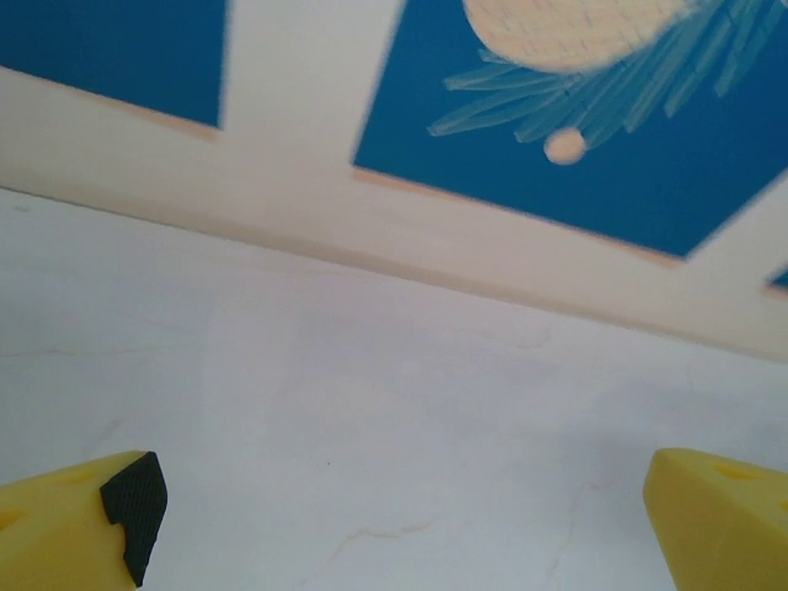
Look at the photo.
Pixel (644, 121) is 26.0 cm above the countertop.
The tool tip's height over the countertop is 32.3 cm.
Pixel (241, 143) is 11.8 cm above the countertop.
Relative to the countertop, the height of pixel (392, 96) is 20.7 cm.
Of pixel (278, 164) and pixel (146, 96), pixel (146, 96) is higher.
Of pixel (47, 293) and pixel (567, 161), pixel (47, 293) is lower.
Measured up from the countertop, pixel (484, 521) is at 0.0 cm.
